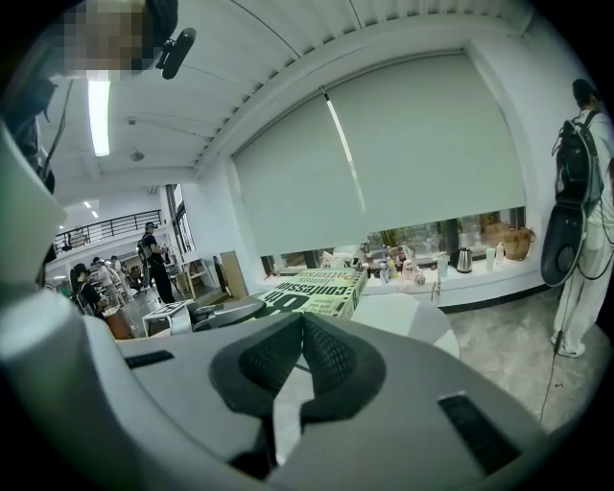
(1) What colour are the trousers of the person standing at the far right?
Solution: White
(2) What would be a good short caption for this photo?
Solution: Gripper's view of a busy indoor workspace
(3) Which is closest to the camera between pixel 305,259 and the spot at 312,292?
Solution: The spot at 312,292.
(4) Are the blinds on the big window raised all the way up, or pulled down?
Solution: They are pulled most of the way down, leaving a gap at the bottom.
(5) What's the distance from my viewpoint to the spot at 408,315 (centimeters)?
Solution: 73.4 cm.
